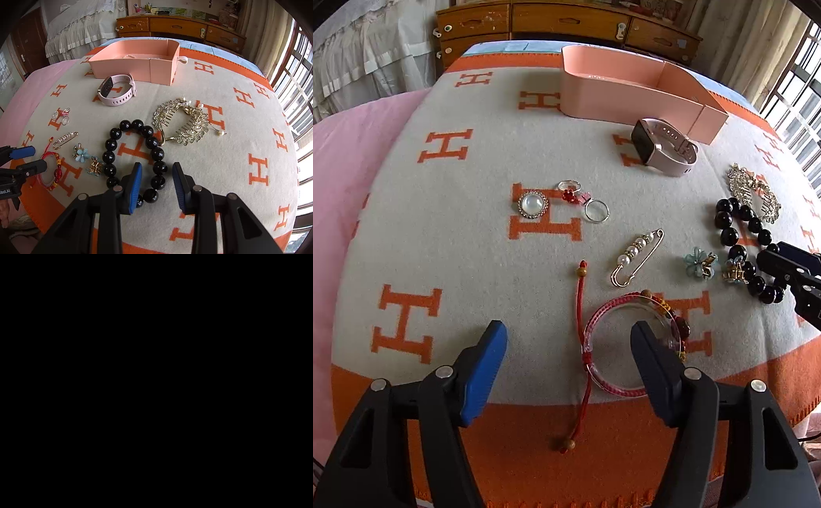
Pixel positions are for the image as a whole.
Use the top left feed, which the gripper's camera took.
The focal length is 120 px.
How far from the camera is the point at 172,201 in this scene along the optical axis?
110 millimetres

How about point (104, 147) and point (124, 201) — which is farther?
point (104, 147)

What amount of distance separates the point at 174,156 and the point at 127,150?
55mm

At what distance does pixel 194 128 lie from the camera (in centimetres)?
13.9

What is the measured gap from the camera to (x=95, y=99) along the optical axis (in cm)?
18.4

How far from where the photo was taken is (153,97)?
180 millimetres

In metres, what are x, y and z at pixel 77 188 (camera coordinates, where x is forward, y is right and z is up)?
(0.113, -0.099, -0.067)

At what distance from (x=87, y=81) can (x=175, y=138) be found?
0.753 ft

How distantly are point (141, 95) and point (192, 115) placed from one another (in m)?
0.09

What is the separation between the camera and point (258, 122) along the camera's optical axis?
15.9cm

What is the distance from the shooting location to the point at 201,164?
0.13m

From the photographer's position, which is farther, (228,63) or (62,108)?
(228,63)

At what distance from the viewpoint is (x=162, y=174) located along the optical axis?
0.12 meters

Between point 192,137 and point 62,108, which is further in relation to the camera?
point 62,108

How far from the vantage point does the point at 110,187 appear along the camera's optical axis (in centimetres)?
10.9

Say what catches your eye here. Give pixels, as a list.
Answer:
- black bead bracelet (135, 156)

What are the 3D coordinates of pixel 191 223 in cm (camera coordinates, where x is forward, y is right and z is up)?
(9.7, 3.6, -9.4)

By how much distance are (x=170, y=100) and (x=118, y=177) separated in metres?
0.13
